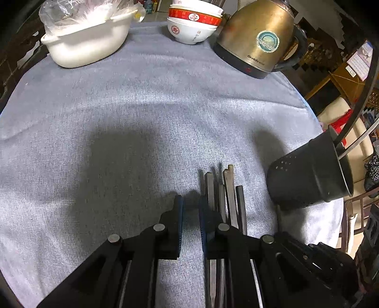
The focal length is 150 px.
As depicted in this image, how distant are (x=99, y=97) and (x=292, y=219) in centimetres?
30.7

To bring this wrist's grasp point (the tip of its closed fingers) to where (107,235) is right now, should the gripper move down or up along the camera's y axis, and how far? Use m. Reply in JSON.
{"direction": "down", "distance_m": 0.027}

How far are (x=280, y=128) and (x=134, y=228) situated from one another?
0.27 meters

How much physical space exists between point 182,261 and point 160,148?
110mm

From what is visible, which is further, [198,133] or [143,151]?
[198,133]

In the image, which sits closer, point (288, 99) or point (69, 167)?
point (69, 167)

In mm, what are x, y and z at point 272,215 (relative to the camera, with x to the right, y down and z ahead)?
(104, 65, 151)

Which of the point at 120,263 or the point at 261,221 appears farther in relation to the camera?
the point at 261,221

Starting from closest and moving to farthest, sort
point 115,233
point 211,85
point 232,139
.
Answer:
point 115,233
point 232,139
point 211,85

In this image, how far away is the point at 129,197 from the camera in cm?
11.7

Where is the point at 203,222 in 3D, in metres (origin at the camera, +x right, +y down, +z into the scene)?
(0.009, 0.037, 0.085)

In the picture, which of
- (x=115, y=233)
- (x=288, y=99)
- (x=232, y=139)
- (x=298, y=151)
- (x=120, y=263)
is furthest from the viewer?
(x=288, y=99)

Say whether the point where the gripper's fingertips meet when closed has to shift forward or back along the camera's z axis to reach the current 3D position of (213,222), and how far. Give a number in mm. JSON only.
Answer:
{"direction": "back", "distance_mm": 46}

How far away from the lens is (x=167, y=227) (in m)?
0.08

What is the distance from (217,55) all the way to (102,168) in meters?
0.32

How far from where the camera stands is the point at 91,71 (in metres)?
0.15

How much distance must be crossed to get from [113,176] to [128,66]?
0.17 m

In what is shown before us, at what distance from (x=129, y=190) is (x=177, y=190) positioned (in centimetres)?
4.4

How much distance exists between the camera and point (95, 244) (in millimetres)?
92

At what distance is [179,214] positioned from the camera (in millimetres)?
93

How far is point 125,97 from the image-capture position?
153mm

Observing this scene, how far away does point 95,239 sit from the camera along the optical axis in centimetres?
9.4

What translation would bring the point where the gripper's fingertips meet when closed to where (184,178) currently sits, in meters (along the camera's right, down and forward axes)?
(-0.004, -0.020, 0.007)

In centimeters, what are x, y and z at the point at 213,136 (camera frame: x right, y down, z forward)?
(2.9, -3.0, 16.6)

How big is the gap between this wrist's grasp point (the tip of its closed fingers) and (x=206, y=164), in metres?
0.04

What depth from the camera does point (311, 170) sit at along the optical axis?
0.339 feet

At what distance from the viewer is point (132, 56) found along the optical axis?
0.19 metres
